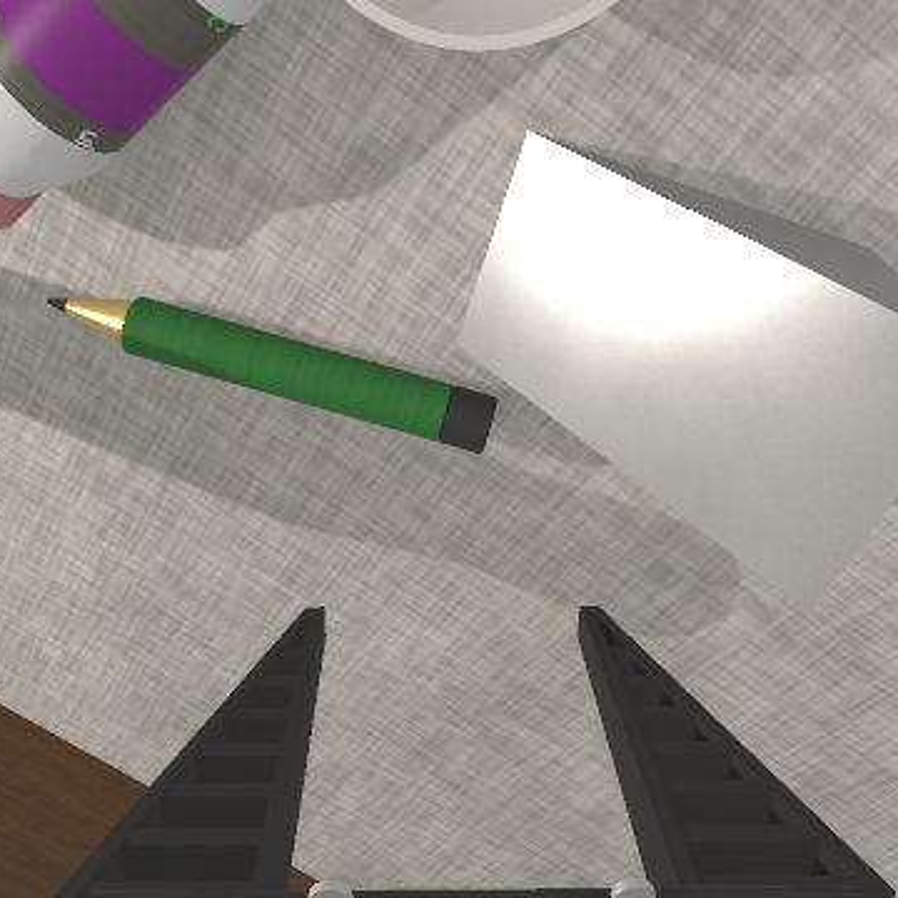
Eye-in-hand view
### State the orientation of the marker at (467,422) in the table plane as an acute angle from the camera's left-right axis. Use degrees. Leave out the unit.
14

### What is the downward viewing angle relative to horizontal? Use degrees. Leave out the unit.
59

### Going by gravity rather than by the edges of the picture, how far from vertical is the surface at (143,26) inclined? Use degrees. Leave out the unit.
58

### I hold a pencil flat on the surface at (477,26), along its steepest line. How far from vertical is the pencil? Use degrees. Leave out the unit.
39

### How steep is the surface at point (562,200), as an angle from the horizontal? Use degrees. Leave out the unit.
39

